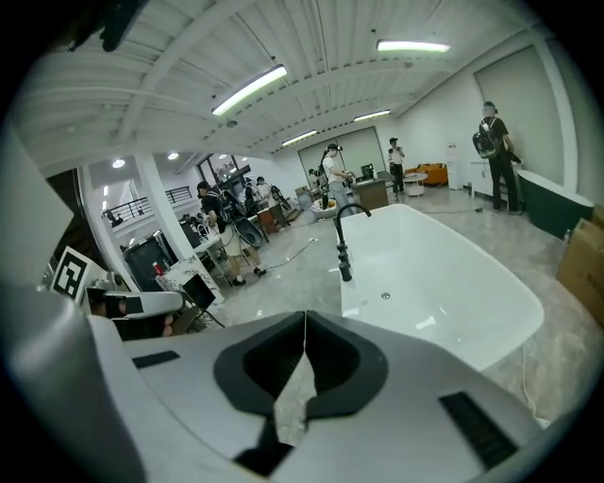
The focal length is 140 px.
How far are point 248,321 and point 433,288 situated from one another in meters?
1.68

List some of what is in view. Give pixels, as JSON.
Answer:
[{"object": "bathtub", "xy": [444, 274]}]

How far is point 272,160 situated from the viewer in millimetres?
5046

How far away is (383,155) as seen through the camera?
4142 millimetres

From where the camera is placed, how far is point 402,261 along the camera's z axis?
1.17m

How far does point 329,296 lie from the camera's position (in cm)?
130.7

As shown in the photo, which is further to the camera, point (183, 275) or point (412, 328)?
point (183, 275)

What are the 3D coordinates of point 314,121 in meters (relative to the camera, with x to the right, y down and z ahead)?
(0.309, -3.732, 3.585)

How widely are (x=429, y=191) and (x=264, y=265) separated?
4.34m

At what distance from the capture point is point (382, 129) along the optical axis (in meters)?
3.74

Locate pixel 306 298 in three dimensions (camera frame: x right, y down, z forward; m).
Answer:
(0.016, 0.571, 1.399)

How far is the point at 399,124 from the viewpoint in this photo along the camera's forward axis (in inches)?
133.58

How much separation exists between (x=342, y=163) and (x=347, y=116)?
1.63 metres

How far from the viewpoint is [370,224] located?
1.37m

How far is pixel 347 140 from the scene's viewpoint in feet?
13.98

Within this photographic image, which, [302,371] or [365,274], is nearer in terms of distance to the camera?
[302,371]

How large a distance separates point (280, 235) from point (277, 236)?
80 millimetres

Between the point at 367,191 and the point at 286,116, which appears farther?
the point at 286,116
